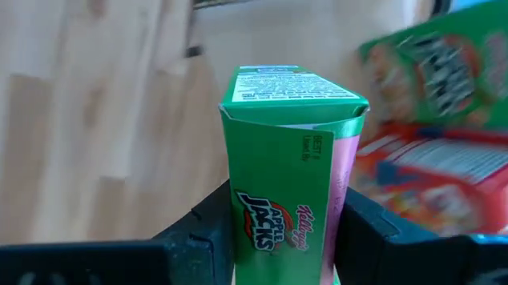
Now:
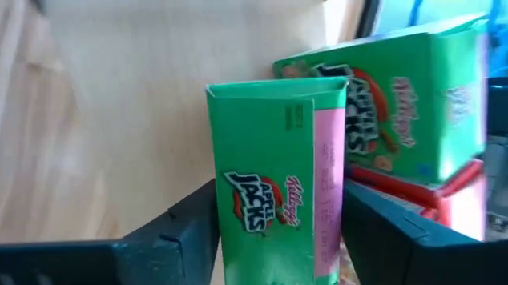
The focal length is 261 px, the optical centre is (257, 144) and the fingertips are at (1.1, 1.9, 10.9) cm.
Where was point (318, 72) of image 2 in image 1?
[406, 44]
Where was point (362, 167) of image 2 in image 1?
[450, 128]
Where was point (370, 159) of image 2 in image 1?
[462, 117]
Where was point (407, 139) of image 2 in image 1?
[504, 88]
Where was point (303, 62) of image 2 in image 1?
[389, 41]
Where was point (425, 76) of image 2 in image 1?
out of view
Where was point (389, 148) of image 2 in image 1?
[484, 100]
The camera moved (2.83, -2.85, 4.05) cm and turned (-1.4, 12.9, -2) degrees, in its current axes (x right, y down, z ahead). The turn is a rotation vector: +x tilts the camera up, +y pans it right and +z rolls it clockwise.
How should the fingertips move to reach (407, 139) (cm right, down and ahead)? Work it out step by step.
Match in image 1: (504, 88)
Lens distortion: small
Without the rotation = (504, 88) rotated by (1.4, -12.9, 2) degrees = (413, 97)
Shift in y = 97 − 139 = -42 px
Pixels from centre = 97 − 144 = -47 px
Depth = (focal length × move down − pixels from centre × move ahead) ÷ shift = (261 × (-2.85) − (-47) × 4.05) ÷ (-42) = (-743.85 − (-190.35)) ÷ (-42) = -553.5 ÷ (-42) = 13.2 cm
Right of the camera = (x − centre x) × depth ÷ focal length = (407 − 257) × 13.2 ÷ 261 = 7.6 cm
Down from the camera = (y − centre y) × depth ÷ focal length = (139 − 144) × 13.2 ÷ 261 = -0.3 cm
From the fingertips = (right, down, depth) − fingertips = (7.6, -0.3, 13.2) − (1.1, 1.9, 10.9) = (6.5, -2.2, 2.3) cm
Is that point where the fingertips would close? no
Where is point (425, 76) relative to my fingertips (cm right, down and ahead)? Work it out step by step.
Match in image 1: out of view, so can't triangulate
Depth by eye ≈ 11.1 cm
Right of the camera = (x − centre x) × depth ÷ focal length = (425 − 257) × 11.1 ÷ 261 = 7.1 cm
Down from the camera = (y − centre y) × depth ÷ focal length = (76 − 144) × 11.1 ÷ 261 = -2.9 cm
From the fingertips = (right, down, depth) − fingertips = (7.1, -2.9, 11.1) − (1.1, 1.9, 10.9) = (6.0, -4.8, 0.2) cm
Is that point where the fingertips would close? no
